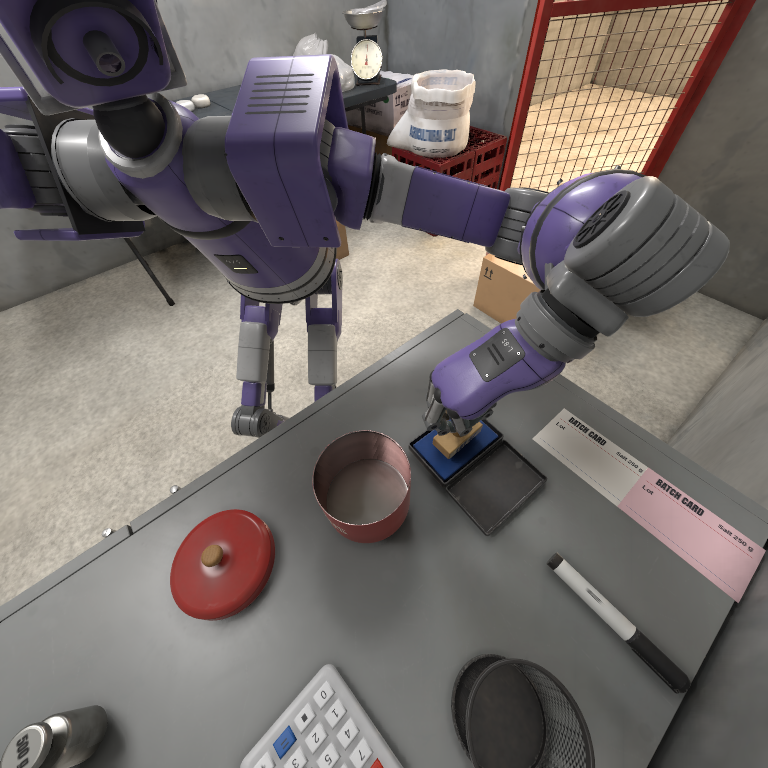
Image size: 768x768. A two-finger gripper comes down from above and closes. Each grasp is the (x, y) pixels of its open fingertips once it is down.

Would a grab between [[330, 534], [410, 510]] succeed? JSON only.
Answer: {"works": true}

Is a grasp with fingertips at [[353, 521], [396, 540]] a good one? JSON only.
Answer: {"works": false, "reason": "finger_hits_object"}

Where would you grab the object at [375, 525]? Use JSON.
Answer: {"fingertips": [[331, 538], [412, 520]]}

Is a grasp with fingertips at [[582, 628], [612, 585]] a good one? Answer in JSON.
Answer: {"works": true}

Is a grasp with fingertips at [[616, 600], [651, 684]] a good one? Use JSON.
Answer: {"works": false, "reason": "blocked"}

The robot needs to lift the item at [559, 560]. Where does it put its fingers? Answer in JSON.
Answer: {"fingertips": [[597, 631], [618, 602]]}

